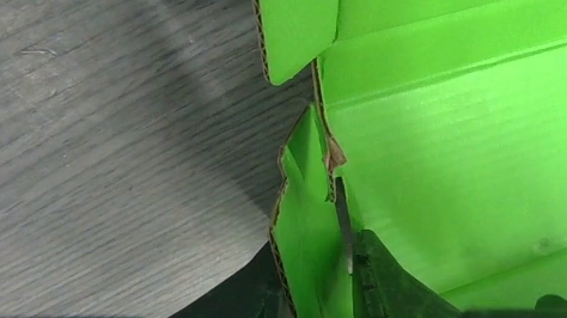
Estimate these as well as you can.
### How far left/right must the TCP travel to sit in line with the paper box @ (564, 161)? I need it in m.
Right: 0.076 meters.

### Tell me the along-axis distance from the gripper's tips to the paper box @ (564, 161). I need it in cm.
2.6 centimeters.

